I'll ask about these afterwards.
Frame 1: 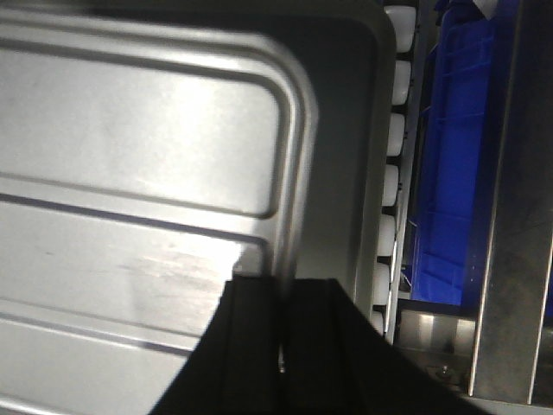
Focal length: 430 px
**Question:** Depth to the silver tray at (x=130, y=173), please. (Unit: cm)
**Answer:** 12.9

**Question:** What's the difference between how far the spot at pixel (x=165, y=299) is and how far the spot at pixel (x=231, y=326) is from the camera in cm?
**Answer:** 4.3

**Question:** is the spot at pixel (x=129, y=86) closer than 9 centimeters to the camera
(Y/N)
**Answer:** N

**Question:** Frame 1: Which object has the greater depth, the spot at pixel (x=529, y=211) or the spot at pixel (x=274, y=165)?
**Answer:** spot at pixel (x=529, y=211)

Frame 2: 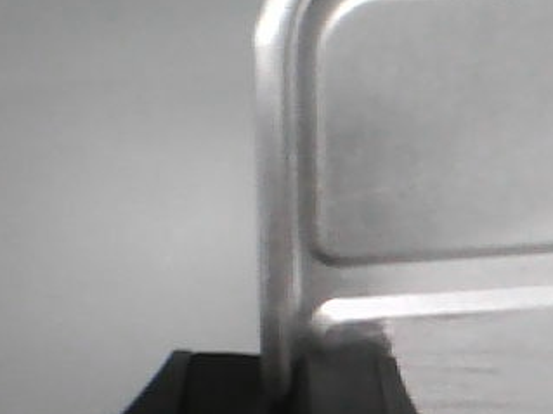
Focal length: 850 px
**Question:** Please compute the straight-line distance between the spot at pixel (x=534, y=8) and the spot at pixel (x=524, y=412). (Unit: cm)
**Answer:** 6.7

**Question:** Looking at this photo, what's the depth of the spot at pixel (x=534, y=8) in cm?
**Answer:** 12.8

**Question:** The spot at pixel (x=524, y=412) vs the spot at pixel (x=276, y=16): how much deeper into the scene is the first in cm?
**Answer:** 3.1

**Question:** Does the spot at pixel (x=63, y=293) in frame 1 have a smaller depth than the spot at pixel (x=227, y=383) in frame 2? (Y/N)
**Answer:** N

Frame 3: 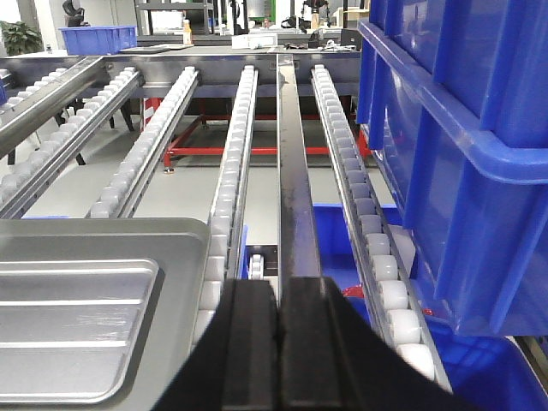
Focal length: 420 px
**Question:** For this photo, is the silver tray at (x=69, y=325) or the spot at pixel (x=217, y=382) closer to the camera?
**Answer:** spot at pixel (x=217, y=382)

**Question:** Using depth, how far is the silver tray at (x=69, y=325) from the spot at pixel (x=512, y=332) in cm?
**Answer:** 34.5

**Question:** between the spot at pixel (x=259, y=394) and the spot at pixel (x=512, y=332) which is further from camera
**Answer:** spot at pixel (x=512, y=332)

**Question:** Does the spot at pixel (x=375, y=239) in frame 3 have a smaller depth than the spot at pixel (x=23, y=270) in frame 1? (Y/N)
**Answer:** N

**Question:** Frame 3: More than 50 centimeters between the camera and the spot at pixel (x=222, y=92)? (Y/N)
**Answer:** Y

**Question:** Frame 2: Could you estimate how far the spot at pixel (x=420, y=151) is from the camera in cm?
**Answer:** 13.1

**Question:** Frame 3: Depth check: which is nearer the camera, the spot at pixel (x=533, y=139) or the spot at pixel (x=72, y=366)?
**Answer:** spot at pixel (x=533, y=139)

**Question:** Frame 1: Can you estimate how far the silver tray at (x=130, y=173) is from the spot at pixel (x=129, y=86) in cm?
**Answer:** 2.5

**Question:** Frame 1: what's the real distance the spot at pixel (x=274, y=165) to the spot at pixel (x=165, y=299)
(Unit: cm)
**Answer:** 5.4

